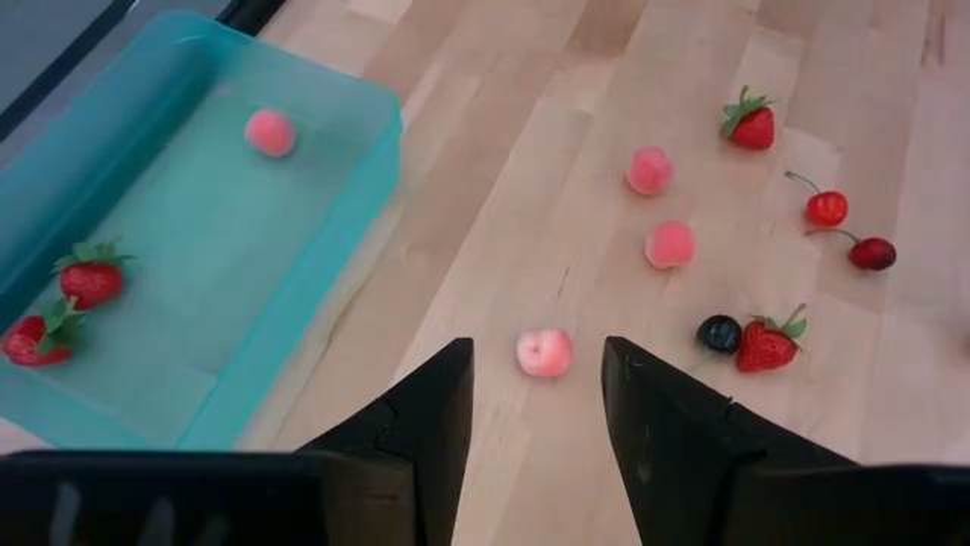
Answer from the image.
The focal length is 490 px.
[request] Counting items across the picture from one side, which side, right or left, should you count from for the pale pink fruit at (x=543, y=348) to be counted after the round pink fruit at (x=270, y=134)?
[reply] Left.
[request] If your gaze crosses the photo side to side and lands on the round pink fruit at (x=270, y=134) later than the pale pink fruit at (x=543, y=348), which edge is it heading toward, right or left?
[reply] Left.
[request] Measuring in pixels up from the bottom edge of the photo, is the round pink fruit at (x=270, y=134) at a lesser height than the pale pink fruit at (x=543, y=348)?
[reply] No.
